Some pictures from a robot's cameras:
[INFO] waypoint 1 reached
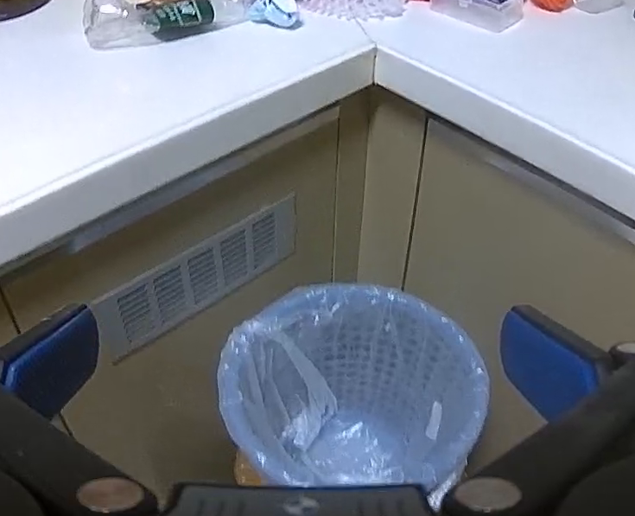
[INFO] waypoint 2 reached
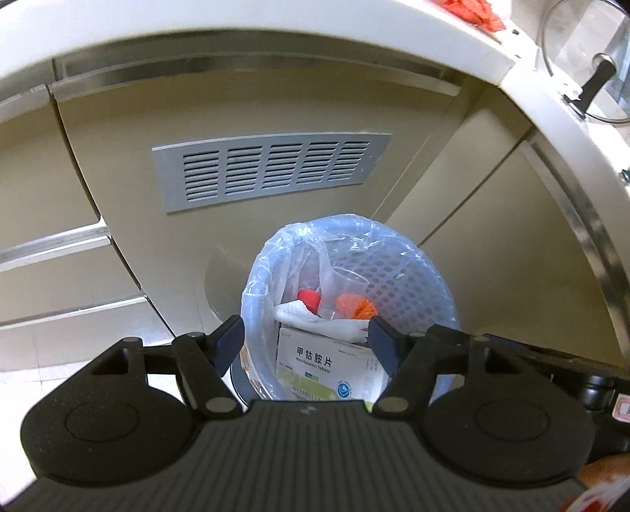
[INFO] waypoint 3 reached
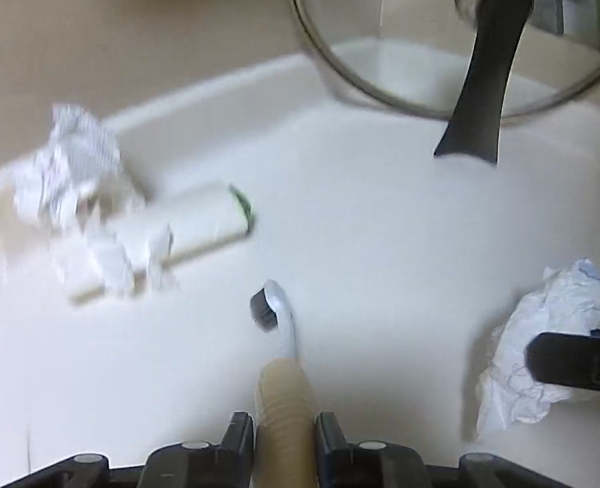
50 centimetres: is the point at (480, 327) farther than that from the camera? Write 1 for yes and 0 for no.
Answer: 0
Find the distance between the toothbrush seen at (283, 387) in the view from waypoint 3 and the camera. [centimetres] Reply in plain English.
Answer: The camera is 15.8 centimetres from the toothbrush seen at (283, 387) in the view from waypoint 3.
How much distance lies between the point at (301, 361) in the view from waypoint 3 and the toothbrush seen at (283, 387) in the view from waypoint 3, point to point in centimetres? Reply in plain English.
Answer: Approximately 6.9 centimetres.
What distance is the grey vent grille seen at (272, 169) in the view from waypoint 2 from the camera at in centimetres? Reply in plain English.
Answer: It's roughly 26.4 centimetres from the lens.
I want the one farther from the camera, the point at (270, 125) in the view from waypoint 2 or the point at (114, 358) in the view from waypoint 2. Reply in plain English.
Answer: The point at (270, 125) in the view from waypoint 2 is the farther one.
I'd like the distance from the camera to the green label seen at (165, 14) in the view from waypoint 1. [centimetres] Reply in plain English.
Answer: Maybe 54.4 centimetres.
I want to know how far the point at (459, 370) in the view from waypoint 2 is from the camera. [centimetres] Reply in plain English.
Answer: It's about 8.6 centimetres away.
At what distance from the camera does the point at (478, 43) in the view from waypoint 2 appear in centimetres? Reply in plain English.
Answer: Close to 16.4 centimetres.
